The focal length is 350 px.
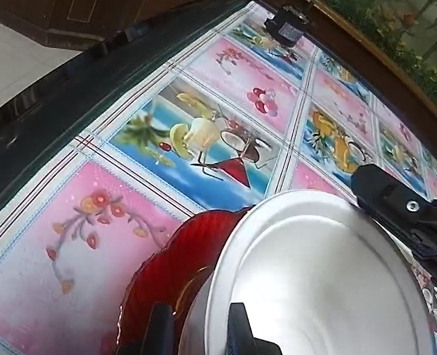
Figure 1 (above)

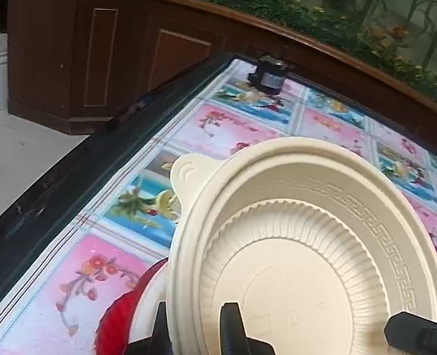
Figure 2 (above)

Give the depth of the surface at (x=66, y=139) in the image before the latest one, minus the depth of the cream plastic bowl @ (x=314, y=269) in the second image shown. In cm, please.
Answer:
2.7
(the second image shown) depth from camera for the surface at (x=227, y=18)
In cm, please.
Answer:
126.5
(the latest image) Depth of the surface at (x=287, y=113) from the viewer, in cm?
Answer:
52.1
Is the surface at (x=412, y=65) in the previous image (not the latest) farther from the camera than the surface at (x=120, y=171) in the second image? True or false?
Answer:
true
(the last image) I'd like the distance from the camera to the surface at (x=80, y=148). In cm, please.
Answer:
32.1
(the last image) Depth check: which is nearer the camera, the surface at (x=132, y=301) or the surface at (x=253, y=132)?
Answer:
surface at (x=132, y=301)
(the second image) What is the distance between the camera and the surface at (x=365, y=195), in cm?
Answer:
17.5
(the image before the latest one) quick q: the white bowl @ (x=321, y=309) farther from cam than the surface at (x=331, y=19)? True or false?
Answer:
false
